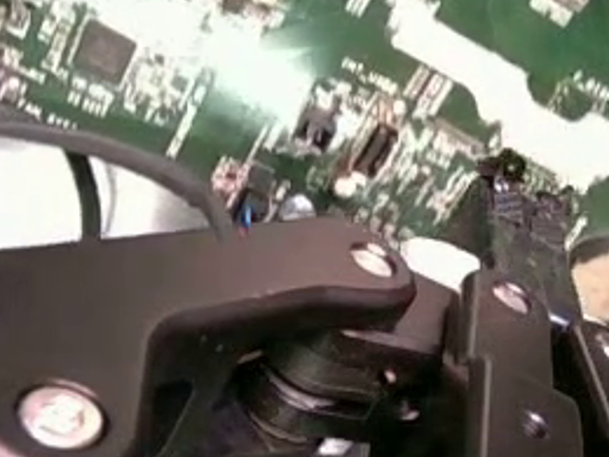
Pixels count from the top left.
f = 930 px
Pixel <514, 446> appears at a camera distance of 8.6 centimeters.
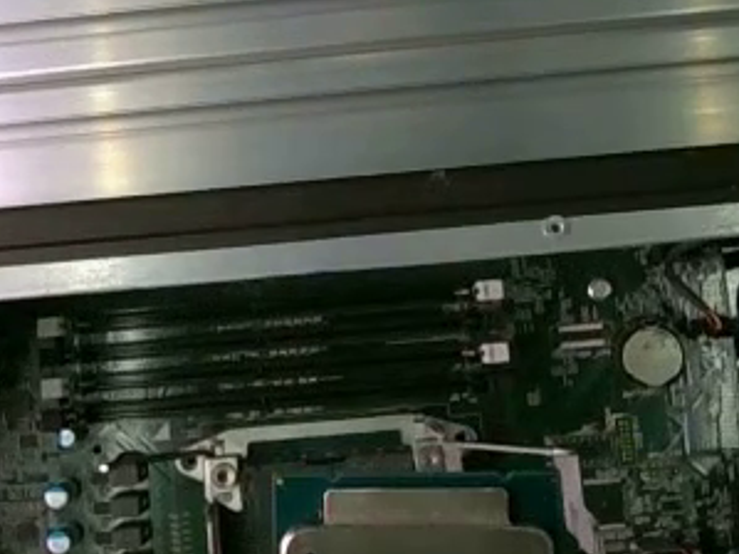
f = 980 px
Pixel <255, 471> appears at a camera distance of 33.9 centimeters.
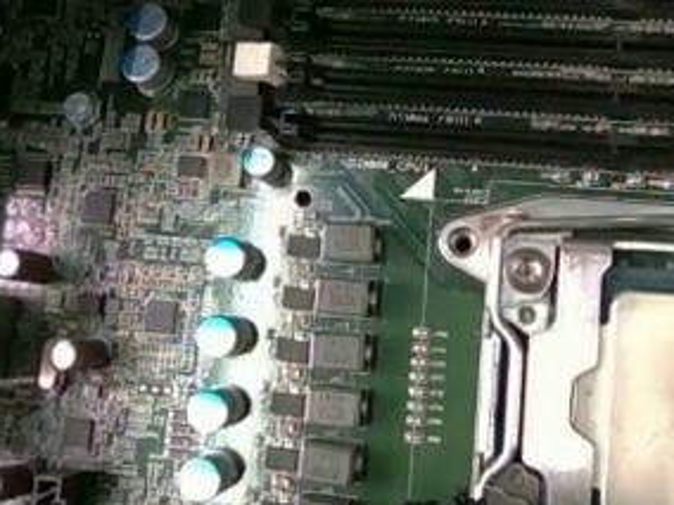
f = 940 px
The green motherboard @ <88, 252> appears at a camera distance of 19.6 centimeters.
